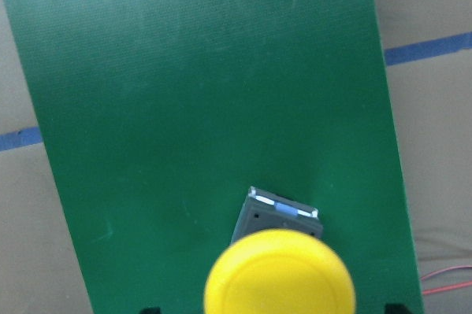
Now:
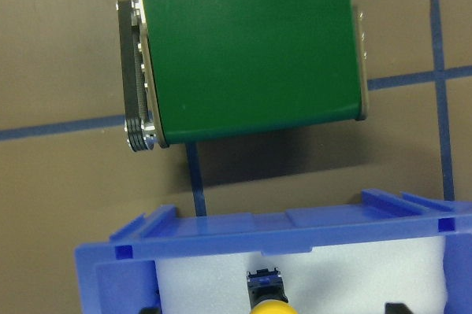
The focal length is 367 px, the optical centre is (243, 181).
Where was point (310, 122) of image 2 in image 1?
out of view
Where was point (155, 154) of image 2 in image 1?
out of view
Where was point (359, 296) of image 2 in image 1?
out of view
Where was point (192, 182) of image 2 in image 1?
out of view
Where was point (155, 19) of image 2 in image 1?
out of view
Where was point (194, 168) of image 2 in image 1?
out of view
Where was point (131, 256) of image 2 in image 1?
out of view
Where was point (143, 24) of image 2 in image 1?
out of view
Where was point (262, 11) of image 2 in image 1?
out of view
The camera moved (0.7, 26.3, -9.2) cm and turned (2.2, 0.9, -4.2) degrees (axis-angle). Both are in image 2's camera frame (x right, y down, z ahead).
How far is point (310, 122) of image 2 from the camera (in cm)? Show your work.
Same point in image 1: out of view, so can't triangulate
Depth by eye: about 27.7 cm
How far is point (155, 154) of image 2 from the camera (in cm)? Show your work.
Same point in image 1: out of view, so can't triangulate
Depth by eye: about 34.6 cm
